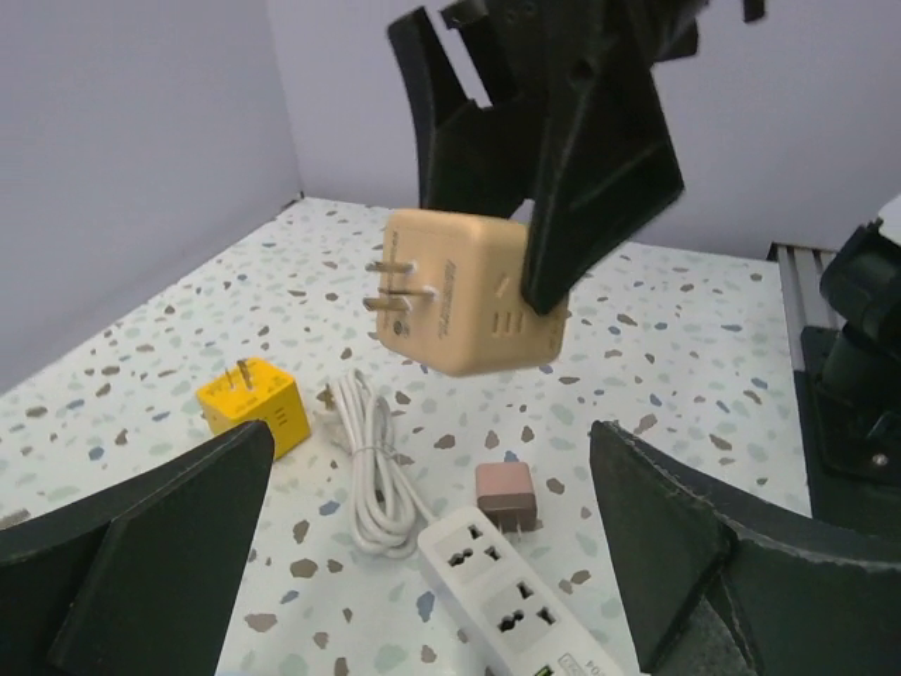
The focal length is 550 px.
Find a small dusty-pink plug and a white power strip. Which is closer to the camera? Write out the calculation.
Small dusty-pink plug: pixel (504, 493), depth ≈ 38.4 cm
White power strip: pixel (510, 592), depth ≈ 32.3 cm
Comparison: 32.3 < 38.4
Closer to the camera: white power strip
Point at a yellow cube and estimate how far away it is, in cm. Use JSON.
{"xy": [254, 406], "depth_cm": 41.4}
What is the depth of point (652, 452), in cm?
11.5
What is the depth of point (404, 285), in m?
0.210
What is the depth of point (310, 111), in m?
0.857
